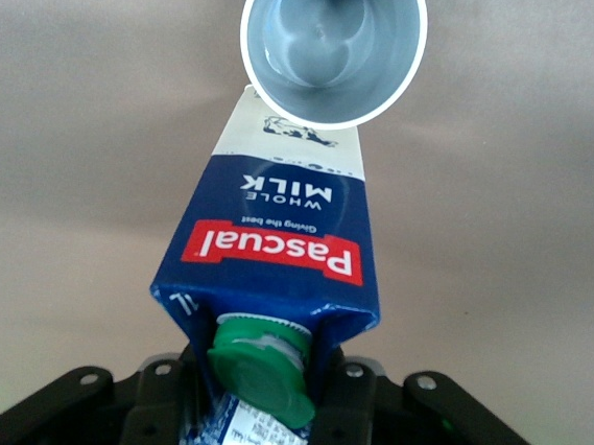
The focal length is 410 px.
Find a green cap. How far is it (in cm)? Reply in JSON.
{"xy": [259, 355], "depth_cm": 10.7}
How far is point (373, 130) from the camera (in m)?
0.291
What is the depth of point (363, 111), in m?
0.183
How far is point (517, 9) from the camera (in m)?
0.259
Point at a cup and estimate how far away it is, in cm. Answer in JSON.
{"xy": [335, 16], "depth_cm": 24.4}
